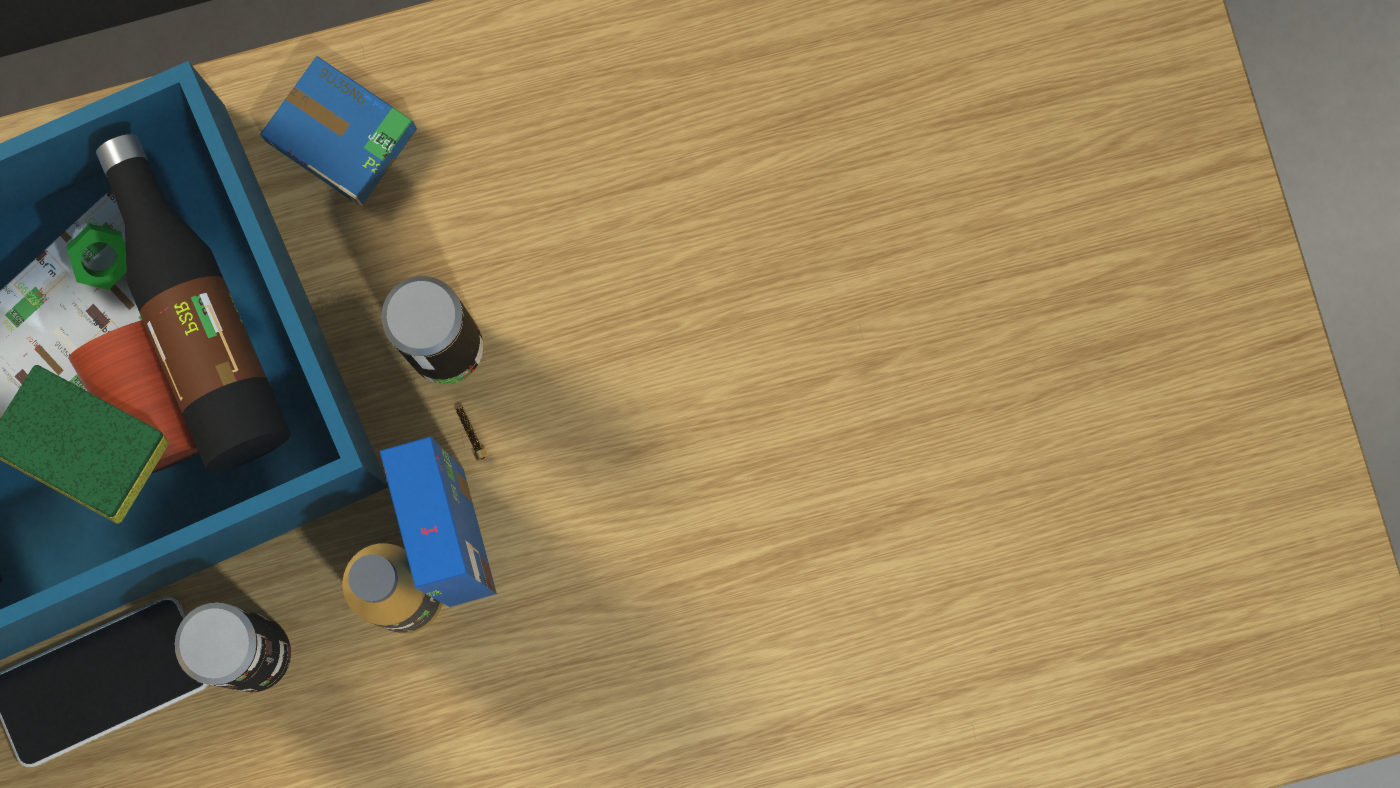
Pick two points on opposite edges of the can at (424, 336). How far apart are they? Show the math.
Real span ≈ 5.1 cm
Edge pixels: (403, 355), (462, 304)
Span in the image = √((462 − 403)² + (355 − 304)²) = 78 px
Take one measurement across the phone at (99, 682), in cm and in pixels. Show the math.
Real span ≈ 6.9 cm
Edge pixels: (78, 636), (120, 727)
Span in the image = √((120 − 78)² + (727 − 636)²) = 100 px
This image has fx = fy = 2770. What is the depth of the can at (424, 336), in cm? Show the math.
Distance = focal length × real span ÷ span in the image = 2770 × 5.1 ÷ 78 = 181.1 cm
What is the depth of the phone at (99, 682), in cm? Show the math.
Distance = focal length × real span ÷ span in the image = 2770 × 6.9 ÷ 100 = 191.1 cm
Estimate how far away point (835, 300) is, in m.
1.94
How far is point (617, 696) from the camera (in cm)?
190.5
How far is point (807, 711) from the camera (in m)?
1.90
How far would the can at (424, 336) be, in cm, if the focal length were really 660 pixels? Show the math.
Distance = focal length × real span ÷ span in the image = 660 × 5.1 ÷ 78 = 43.2 cm
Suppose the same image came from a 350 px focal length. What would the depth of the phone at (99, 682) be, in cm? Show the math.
Distance = focal length × real span ÷ span in the image = 350 × 6.9 ÷ 100 = 24.1 cm
